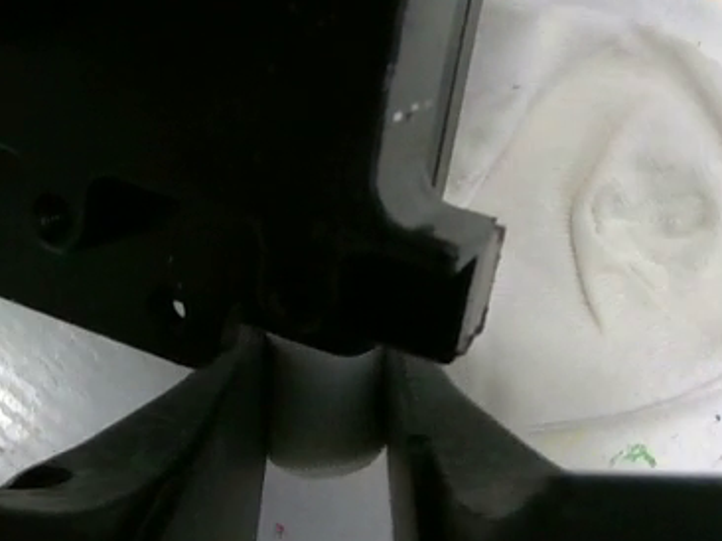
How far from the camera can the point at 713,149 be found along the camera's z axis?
0.577 ft

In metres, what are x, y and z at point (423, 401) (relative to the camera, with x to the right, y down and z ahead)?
(0.008, 0.017, 0.102)

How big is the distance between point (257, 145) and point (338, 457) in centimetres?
9.5

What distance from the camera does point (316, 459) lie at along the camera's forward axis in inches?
5.36

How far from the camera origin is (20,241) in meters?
0.065

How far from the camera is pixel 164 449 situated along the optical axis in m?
0.085

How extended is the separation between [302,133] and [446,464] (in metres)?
0.044

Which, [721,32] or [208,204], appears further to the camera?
[721,32]

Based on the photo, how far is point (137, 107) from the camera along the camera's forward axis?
0.171 ft

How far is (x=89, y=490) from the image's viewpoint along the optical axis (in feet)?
0.231

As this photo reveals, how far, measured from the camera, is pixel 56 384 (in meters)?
0.149

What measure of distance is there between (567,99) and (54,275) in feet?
0.435

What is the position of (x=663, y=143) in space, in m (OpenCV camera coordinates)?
(0.068, -0.029, 0.174)

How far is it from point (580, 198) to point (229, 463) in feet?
0.339

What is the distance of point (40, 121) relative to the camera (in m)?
0.056

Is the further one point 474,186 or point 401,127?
point 474,186

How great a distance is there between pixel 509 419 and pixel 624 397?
2.6cm

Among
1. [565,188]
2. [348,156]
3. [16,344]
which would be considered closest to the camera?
[348,156]

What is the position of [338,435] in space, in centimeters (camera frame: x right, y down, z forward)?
(-0.4, 2.8, 13.4)

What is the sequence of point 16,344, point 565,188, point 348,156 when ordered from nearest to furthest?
1. point 348,156
2. point 16,344
3. point 565,188

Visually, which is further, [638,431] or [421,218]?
[638,431]

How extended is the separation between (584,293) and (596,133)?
35 mm

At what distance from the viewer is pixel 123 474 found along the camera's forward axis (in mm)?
77
